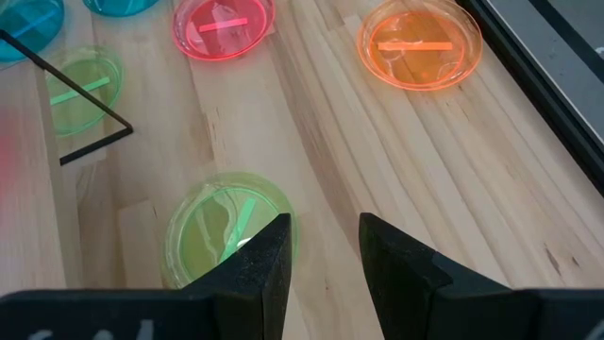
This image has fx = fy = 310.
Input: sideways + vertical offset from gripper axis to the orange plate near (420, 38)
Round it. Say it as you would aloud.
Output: Right by six inches and up by three inches.
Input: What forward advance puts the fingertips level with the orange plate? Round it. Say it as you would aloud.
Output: Fourteen inches.
